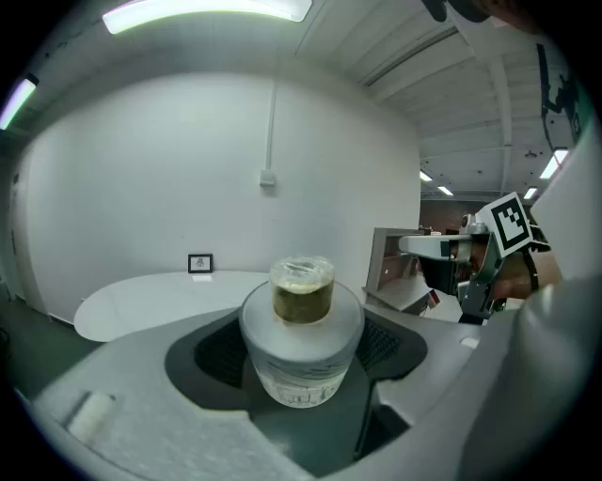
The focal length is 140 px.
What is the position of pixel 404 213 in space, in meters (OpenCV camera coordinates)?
(1.239, -0.306, 1.471)

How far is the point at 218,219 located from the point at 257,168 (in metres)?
0.39

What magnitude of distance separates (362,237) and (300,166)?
2.657 ft

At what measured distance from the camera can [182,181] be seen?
0.66 m

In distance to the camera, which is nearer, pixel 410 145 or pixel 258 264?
pixel 258 264

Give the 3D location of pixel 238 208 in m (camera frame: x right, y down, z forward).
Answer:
(-0.386, -0.190, 0.815)

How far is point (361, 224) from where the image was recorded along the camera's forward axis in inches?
47.64

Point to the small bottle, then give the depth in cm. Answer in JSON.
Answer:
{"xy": [301, 329], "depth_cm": 7.8}

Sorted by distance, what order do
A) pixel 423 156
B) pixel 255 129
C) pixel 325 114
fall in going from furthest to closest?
1. pixel 423 156
2. pixel 325 114
3. pixel 255 129

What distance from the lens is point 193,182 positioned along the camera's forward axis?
2.245ft

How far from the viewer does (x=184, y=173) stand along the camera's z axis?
653mm

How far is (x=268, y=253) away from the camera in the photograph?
93.3 cm

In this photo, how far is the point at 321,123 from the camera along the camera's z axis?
2.985 ft

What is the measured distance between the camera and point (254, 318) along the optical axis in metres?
0.09

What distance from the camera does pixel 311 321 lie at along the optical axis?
0.08m

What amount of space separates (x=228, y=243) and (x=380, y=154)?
5.123ft

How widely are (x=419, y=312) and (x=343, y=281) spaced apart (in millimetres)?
1114

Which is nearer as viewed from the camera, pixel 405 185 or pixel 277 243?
pixel 277 243
